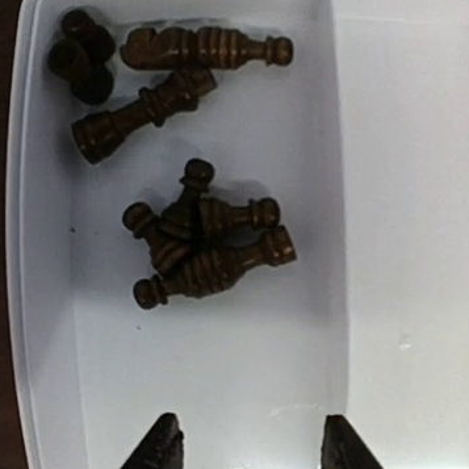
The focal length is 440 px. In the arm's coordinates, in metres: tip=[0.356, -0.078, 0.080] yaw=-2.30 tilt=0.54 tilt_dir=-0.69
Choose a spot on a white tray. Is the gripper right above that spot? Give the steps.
White tray: at (451, 143)
Going straight down, the gripper lands at: (257, 368)
Gap right in the image ≈ 0.076 m
Gap up in the image ≈ 0.086 m
Image right, in the arm's axes = (cos(yaw), sin(yaw)) = (cos(-2.30), sin(-2.30)) = (-0.666, -0.746)
Image up, in the arm's axes = (-sin(yaw), cos(yaw)) = (0.746, -0.666)
Move = gap right × image right + gap up × image up = 0.076 × (-0.666, -0.746) + 0.086 × (0.746, -0.666) = (0.014, -0.114) m
Goal = tip + move = (0.356, -0.078) + (0.014, -0.114) = (0.370, -0.192) m
Length of the move = √(0.014² + (-0.114)²) = 0.115 m
Lined up (within 0.02 m)? 0.115 ≥ 0.02, so no
